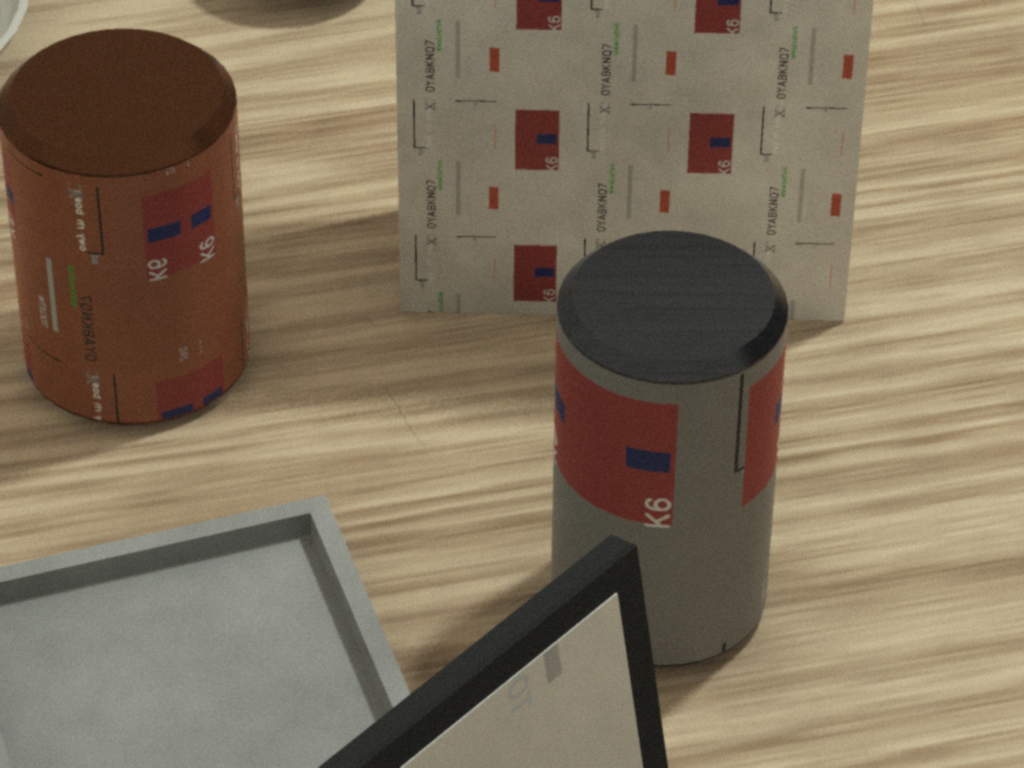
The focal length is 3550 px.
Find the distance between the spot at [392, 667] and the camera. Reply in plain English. It's about 105.0 centimetres away.
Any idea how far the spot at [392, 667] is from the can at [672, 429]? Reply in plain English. roughly 11.9 centimetres
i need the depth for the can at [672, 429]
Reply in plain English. It's roughly 99.8 centimetres from the lens.
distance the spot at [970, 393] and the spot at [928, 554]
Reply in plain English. 7.8 centimetres
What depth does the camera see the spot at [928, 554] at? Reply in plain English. It's roughly 110.5 centimetres from the lens.
